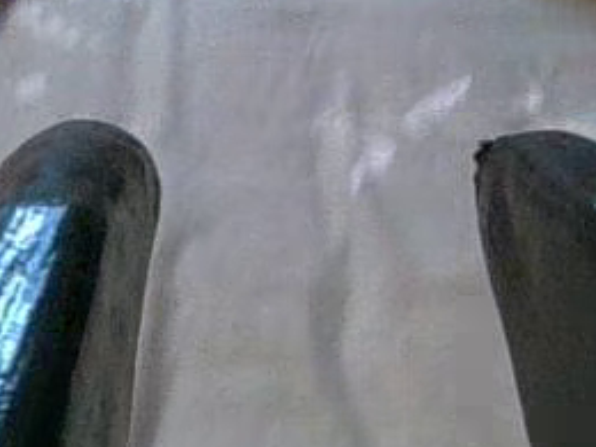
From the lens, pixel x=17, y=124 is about 24.7 inches away.
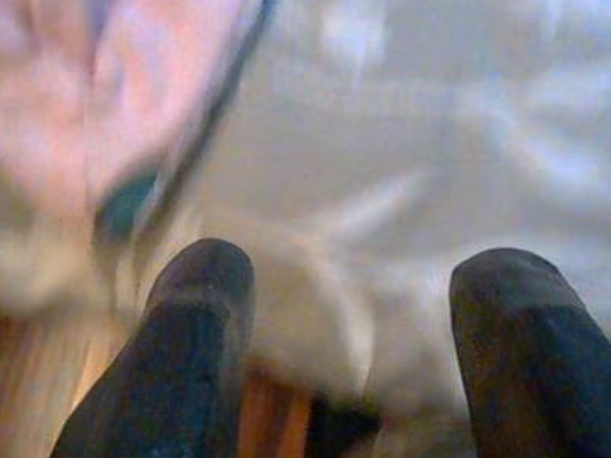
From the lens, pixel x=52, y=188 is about 9.5 inches away.
